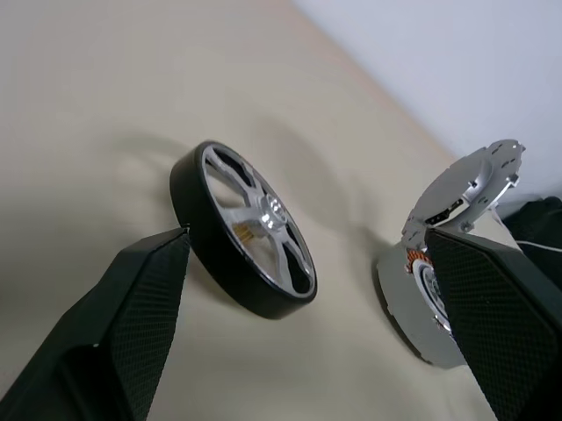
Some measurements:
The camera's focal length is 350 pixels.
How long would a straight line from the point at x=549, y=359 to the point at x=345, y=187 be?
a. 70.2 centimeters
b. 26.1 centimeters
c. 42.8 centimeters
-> b.
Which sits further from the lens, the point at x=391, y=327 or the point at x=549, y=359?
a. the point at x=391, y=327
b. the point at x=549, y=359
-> a.
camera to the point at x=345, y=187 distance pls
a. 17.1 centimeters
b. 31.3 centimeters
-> b.
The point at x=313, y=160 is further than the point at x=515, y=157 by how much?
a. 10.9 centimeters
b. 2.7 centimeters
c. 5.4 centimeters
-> a.
